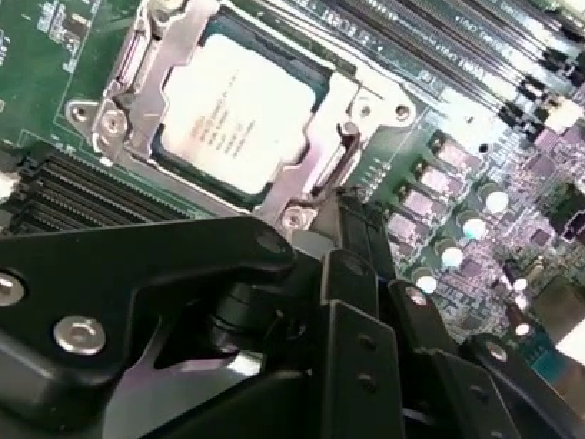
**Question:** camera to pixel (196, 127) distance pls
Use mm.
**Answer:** about 190 mm

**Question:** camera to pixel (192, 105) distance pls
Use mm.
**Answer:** about 187 mm

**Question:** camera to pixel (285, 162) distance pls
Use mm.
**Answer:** about 196 mm

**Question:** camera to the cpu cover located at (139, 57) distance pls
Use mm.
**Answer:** about 183 mm

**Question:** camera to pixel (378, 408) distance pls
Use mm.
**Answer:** about 77 mm

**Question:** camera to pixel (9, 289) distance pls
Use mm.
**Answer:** about 73 mm

